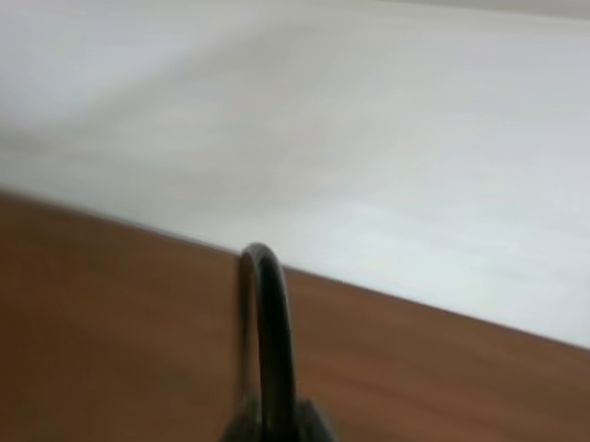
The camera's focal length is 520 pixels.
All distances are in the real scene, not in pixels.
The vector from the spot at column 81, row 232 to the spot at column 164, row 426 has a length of 12 in.
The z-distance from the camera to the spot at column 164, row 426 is 22 in.
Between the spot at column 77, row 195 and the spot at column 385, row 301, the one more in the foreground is the spot at column 385, row 301.
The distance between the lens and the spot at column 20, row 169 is 30 in.
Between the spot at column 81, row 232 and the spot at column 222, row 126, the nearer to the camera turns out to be the spot at column 222, row 126.
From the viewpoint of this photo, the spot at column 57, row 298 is 26 in away.
